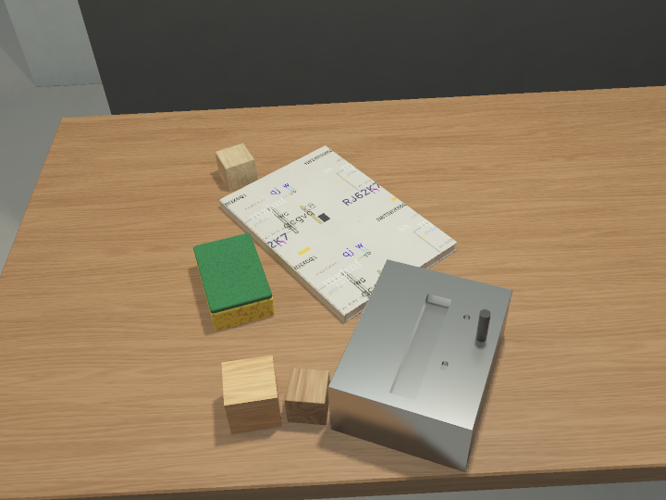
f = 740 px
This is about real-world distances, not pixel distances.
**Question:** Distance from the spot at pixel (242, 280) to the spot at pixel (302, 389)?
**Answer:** 15.6 cm

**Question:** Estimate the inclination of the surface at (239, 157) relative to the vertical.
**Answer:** 89 deg

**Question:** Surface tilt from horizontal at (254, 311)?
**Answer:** 90 deg

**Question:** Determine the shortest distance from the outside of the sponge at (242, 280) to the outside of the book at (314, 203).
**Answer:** 1.5 cm

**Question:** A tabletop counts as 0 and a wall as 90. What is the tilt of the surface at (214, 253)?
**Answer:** 0 deg

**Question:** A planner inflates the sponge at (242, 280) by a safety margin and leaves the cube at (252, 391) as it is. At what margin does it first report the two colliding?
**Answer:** 7.8 cm

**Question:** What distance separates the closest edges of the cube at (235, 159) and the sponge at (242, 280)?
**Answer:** 11.7 cm

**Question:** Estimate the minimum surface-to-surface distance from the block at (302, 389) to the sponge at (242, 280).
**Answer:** 9.6 cm

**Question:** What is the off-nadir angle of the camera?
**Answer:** 45 deg

